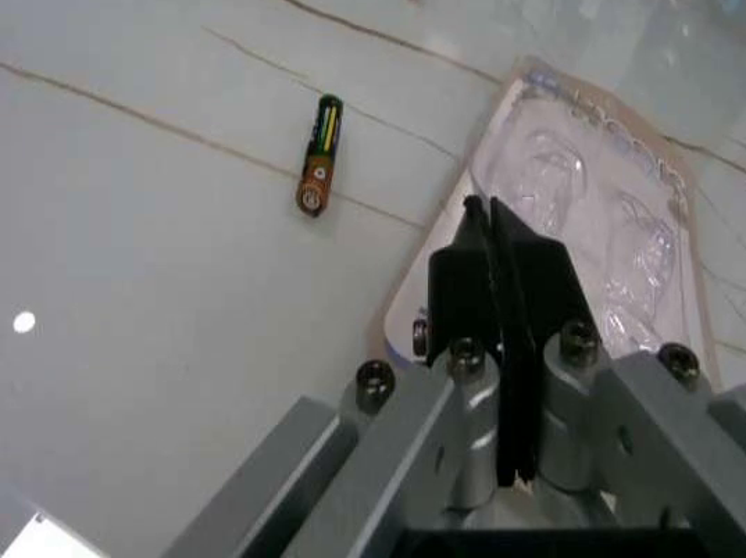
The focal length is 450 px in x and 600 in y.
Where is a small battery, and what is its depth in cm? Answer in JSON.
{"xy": [313, 193], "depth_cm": 14.9}
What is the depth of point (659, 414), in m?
0.070
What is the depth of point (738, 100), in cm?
35.4
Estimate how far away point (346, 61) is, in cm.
21.8
